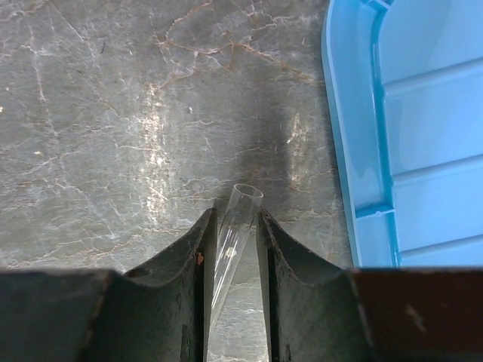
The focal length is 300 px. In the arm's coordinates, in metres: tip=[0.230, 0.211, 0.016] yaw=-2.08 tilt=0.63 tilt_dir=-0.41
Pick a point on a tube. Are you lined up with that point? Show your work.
Tube: pixel (245, 199)
Where the gripper would land if lowered vertically: (236, 213)
Gap right in the picture ≈ 0.005 m
Gap up in the picture ≈ 0.008 m
Picture right, in the arm's axes = (cos(yaw), sin(yaw)) = (cos(-2.08), sin(-2.08)) = (-0.487, -0.873)
Picture up, in the arm's axes = (-sin(yaw), cos(yaw)) = (0.873, -0.487)
Move = gap right × picture right + gap up × picture up = 0.005 × (-0.487, -0.873) + 0.008 × (0.873, -0.487) = (0.005, -0.008) m
New position = tip + move = (0.230, 0.211) + (0.005, -0.008) = (0.235, 0.203) m
Distance to move = √(0.005² + (-0.008)²) = 0.009 m
Lined up (within 0.02 m)? 0.009 < 0.02, so yes
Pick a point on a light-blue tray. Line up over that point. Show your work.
Light-blue tray: pixel (403, 59)
Where the gripper would land if lowered vertically: (236, 213)
Gap right in the picture ≈ 0.071 m
Gap up in the picture ≈ 0.073 m
Picture right, in the arm's axes = (cos(yaw), sin(yaw)) = (cos(-2.08), sin(-2.08)) = (-0.487, -0.873)
Picture up, in the arm's axes = (-sin(yaw), cos(yaw)) = (0.873, -0.487)
Move = gap right × picture right + gap up × picture up = 0.071 × (-0.487, -0.873) + 0.073 × (0.873, -0.487) = (0.029, -0.098) m
New position = tip + move = (0.230, 0.211) + (0.029, -0.098) = (0.259, 0.113) m
Distance to move = √(0.029² + (-0.098)²) = 0.102 m
Lined up before moving (within 0.02 m)? 0.102 ≥ 0.02, so no
